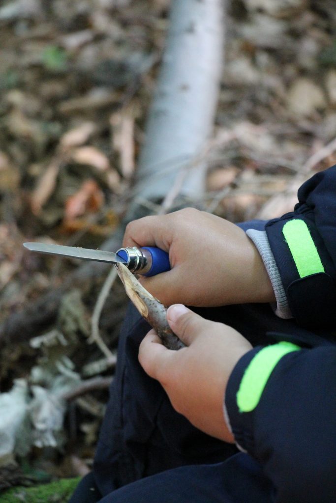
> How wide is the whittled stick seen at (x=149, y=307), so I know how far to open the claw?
Just about 0.016 m.
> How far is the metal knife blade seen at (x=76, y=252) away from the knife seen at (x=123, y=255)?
My estimate is 0.037 m.
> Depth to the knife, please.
The camera is 0.557 m from the knife.
